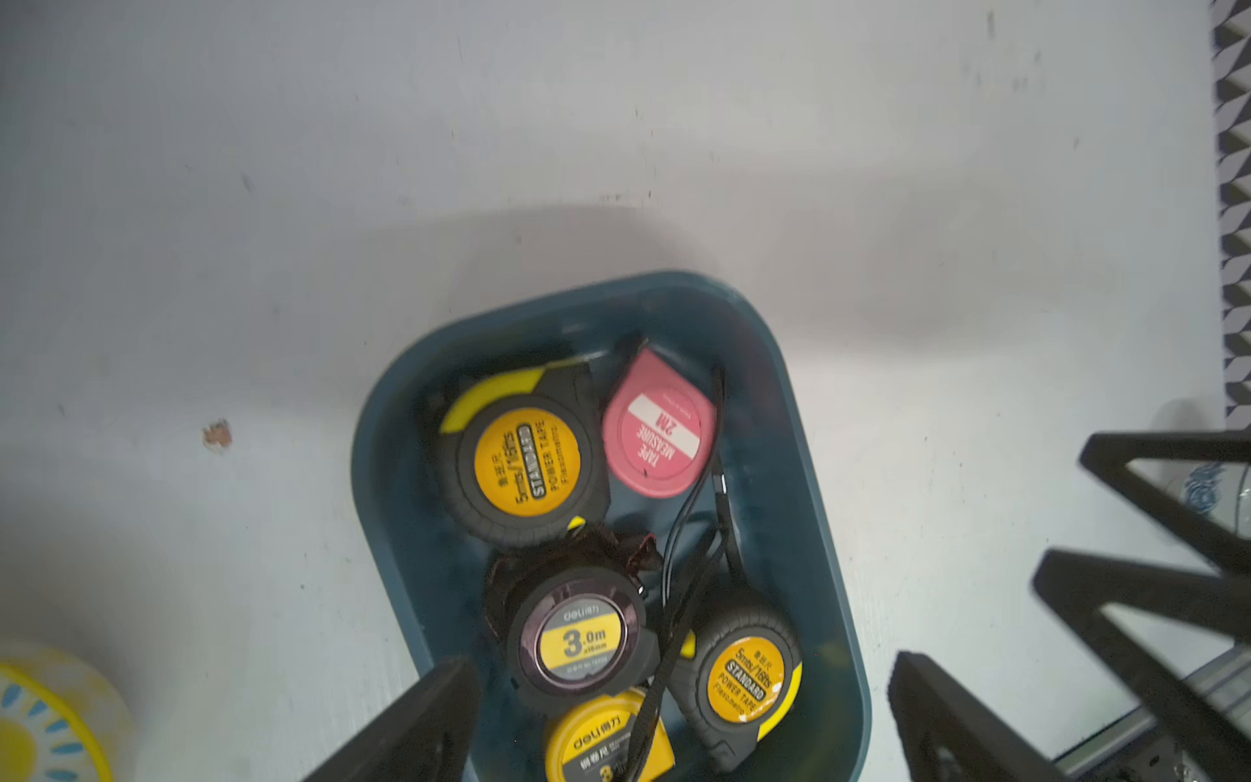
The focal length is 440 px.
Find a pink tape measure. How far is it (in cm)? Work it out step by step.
Location: (657, 434)
Opposite edges: (627, 485), (688, 382)
Apparent size = sqrt((688 - 627)^2 + (485 - 382)^2) = 120 px
Real size: about 5.7 cm
Distance from the camera = focal length * real size / apparent size = 440 * 5.7 / 120 = 20.9 cm
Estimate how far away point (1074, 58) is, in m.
0.366
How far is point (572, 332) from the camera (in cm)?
19.7
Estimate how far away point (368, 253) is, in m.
0.200
